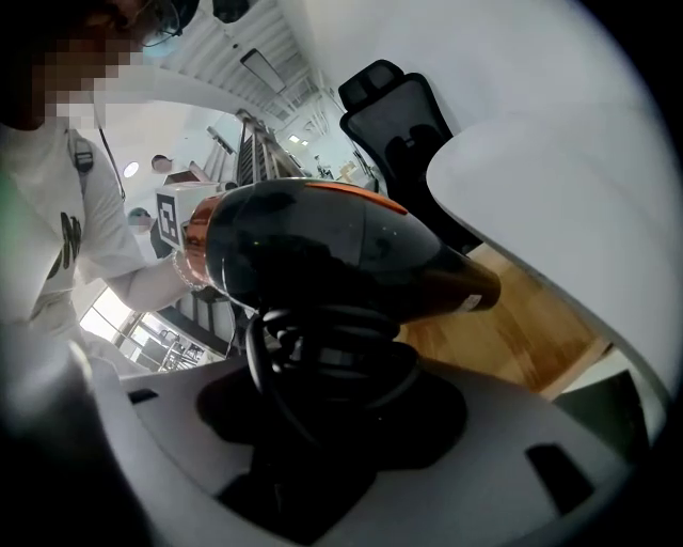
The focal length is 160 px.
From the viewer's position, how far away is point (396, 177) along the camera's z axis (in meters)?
0.839

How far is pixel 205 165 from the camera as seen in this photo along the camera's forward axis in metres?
2.443

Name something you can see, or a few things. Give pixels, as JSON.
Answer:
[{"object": "drawer", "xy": [513, 331]}, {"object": "hair dryer", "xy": [331, 251]}]

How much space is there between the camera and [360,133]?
0.729 meters

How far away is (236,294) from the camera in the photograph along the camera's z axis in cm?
9.9
